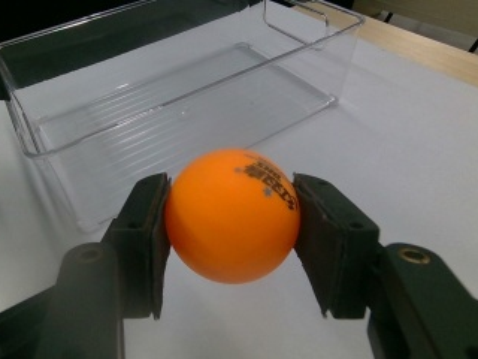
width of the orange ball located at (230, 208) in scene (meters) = 0.04
